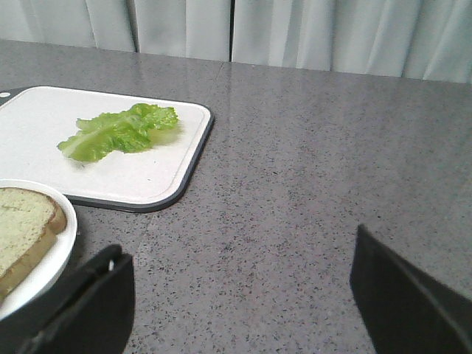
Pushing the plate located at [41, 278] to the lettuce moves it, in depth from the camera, farther
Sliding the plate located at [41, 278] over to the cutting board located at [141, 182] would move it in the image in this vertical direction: up.
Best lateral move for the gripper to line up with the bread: left.
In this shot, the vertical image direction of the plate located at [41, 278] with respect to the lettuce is down.
